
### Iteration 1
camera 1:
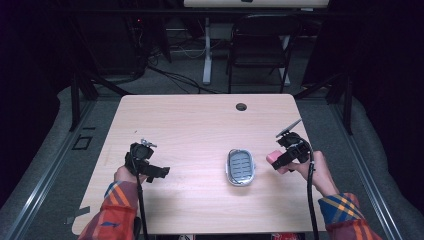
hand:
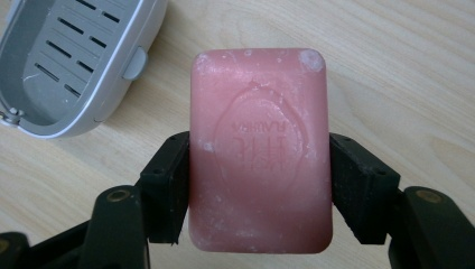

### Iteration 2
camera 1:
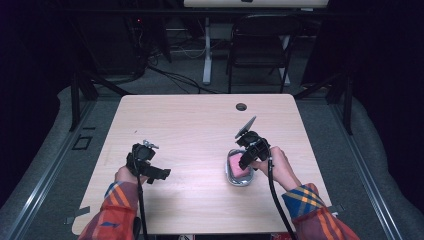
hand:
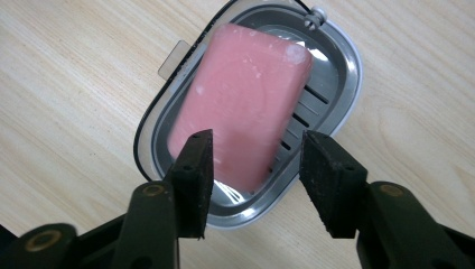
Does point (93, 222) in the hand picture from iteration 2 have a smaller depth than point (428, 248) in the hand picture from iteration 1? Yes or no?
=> No
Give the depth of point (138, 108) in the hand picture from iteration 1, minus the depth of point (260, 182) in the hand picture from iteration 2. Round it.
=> 4 centimeters
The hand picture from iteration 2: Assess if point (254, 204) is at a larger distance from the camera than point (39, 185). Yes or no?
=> No
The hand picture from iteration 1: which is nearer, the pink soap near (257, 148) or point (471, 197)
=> The pink soap near (257, 148)
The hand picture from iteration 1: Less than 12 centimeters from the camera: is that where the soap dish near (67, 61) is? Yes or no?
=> No
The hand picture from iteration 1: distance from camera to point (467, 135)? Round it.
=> Approx. 16 centimeters
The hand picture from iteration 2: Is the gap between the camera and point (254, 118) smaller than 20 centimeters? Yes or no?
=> Yes
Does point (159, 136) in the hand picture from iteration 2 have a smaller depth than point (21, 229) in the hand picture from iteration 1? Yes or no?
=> Yes
